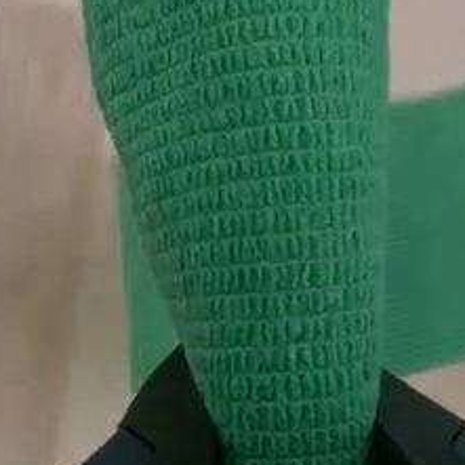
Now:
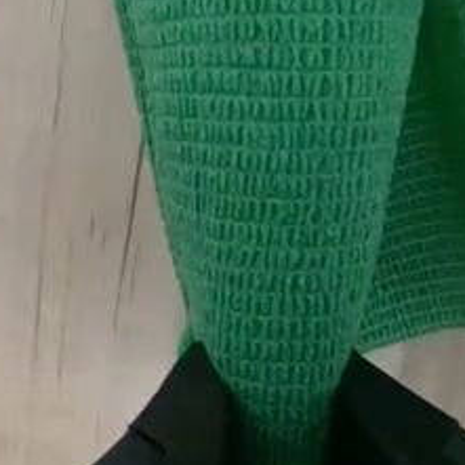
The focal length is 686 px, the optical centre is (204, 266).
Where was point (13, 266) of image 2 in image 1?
out of view
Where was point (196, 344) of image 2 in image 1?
on the gripper
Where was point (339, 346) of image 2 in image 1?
on the gripper
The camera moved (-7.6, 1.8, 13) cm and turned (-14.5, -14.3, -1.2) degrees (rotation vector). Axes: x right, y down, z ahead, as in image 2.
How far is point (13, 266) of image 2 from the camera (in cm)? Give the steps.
Match in image 1: out of view, so can't triangulate
Estimated depth ≈ 13.9 cm
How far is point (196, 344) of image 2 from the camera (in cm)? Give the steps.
Match in image 1: it moves with the camera, so can't triangulate
Estimated depth ≈ 10.0 cm
